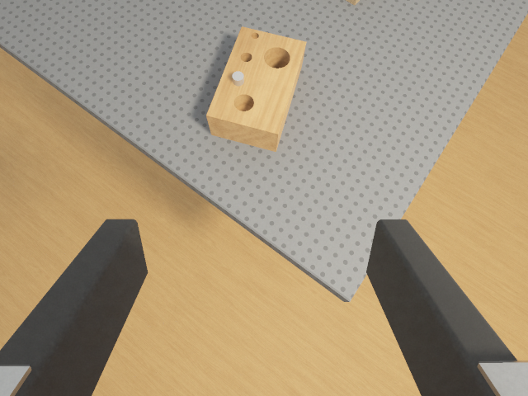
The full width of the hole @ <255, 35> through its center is 10 mm.
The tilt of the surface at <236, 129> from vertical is 0°.
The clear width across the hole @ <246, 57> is 15 mm.
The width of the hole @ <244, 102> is 25 mm.
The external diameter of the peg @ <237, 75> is 14 mm.
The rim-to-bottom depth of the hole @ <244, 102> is 21 mm.
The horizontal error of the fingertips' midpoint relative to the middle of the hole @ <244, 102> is 219 mm.
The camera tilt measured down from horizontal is 71°.
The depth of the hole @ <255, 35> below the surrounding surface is 6 mm.
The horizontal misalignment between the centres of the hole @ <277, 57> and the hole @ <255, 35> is 46 mm.
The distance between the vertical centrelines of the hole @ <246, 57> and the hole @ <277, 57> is 40 mm.
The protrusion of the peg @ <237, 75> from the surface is 10 mm.
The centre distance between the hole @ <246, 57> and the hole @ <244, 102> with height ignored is 70 mm.
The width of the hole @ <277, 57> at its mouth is 34 mm.
